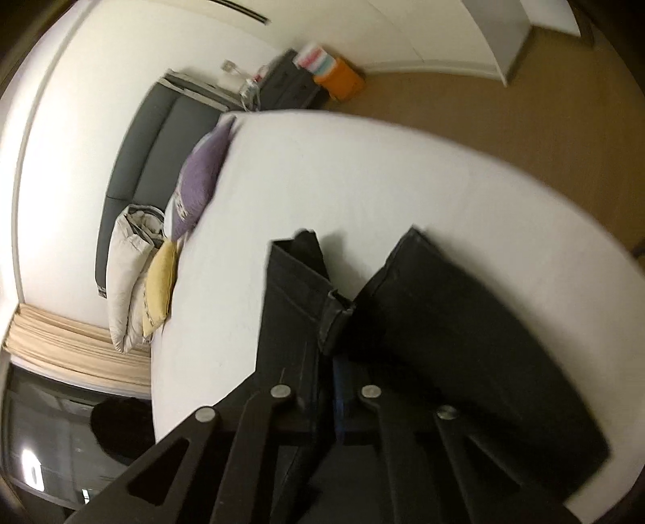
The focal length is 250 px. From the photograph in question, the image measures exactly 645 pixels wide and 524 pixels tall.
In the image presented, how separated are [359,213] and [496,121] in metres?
0.817

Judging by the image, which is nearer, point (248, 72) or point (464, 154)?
point (464, 154)

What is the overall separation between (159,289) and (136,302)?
2.505ft

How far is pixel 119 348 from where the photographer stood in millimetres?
1381

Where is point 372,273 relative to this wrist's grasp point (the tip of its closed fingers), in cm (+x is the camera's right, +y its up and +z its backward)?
(3.5, 3.9, -4.6)

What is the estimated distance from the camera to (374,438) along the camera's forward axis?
6.4 cm

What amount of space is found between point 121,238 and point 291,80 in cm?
145.4

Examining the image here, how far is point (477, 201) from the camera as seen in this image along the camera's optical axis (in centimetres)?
12.7

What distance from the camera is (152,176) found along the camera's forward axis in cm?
142.8

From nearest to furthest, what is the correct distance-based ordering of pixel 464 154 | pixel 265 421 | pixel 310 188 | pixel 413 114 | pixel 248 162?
pixel 265 421, pixel 464 154, pixel 310 188, pixel 248 162, pixel 413 114

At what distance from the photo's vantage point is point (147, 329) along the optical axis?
36.72 inches

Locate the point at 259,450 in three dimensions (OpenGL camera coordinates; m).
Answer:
(-0.016, -0.045, -0.052)

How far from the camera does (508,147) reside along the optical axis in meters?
0.527

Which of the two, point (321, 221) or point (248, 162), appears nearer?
point (321, 221)

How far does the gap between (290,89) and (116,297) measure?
68.75 inches

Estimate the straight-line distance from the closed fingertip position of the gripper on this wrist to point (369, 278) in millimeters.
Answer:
67

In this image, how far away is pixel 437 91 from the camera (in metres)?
0.759

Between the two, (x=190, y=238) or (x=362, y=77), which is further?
(x=362, y=77)

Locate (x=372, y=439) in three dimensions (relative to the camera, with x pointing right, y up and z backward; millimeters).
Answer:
(16, -51, -64)

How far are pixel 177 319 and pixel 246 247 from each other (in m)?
0.529

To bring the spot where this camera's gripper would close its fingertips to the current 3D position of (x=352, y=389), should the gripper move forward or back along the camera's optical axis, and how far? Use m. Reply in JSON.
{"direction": "back", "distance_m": 0.050}

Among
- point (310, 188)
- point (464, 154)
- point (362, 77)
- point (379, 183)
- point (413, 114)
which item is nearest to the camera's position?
point (464, 154)

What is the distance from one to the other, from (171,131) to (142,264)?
0.986m

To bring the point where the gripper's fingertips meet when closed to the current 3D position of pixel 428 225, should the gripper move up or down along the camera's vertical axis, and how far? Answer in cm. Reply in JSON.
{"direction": "up", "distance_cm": 7.0}

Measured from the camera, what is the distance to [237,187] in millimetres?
530

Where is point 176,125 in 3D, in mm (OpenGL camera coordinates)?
(-1058, 1100, -1326)

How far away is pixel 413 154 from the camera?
6.86 inches
